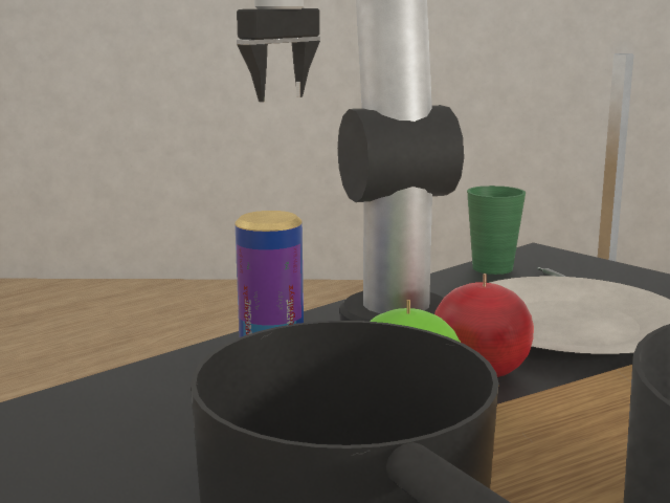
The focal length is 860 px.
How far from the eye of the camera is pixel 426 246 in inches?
29.22

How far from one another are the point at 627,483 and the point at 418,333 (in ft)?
0.51

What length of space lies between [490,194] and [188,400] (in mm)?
486

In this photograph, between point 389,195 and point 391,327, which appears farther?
point 389,195

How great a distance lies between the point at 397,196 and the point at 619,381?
9.24 inches

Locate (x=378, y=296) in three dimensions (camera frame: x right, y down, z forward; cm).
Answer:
(3.8, 3.9, 74.7)

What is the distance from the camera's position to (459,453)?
0.42 meters

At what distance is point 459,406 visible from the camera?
1.729ft

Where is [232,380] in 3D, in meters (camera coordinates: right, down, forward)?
(-0.063, 0.080, 0.528)

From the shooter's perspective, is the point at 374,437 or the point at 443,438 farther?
the point at 374,437

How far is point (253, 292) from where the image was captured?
0.67 metres

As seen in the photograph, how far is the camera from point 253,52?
1.03m

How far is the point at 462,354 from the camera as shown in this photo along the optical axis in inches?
20.40

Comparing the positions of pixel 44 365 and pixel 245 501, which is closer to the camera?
pixel 245 501

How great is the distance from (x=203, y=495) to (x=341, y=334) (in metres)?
0.14

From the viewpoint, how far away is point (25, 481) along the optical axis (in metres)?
0.55

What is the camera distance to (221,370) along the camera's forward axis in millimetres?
516
